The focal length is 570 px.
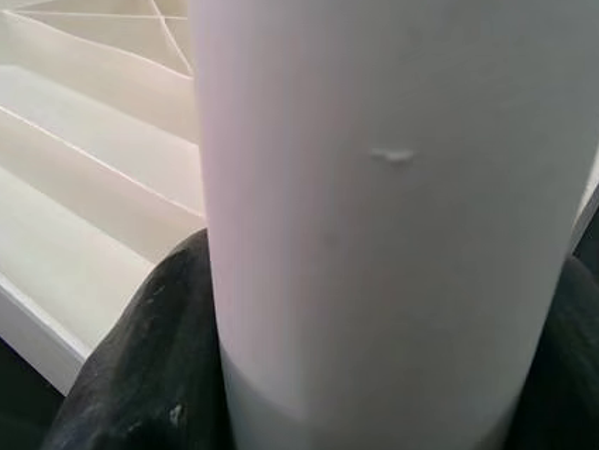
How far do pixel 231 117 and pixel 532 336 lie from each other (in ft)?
0.12

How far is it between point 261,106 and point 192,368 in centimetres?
2.7

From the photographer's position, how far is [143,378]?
57mm

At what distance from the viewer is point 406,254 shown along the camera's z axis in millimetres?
52

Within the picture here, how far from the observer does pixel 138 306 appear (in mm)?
67

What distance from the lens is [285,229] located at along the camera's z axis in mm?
53

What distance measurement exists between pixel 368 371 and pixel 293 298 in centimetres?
1.0

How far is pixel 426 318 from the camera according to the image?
2.12 inches

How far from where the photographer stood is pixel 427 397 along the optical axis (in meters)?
0.06

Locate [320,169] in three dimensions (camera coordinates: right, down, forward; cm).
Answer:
(0.2, -0.5, 5.0)

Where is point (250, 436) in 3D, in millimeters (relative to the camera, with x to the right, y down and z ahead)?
(-6, 24, 66)

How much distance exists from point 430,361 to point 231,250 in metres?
0.02

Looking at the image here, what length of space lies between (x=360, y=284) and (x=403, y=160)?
0.039ft

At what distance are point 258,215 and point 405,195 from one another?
14 millimetres

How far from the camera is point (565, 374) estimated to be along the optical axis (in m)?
0.06

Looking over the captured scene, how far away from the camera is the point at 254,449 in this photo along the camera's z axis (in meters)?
0.07

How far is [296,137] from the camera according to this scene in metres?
0.05

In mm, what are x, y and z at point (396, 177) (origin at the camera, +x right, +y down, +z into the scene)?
(9, -4, 50)
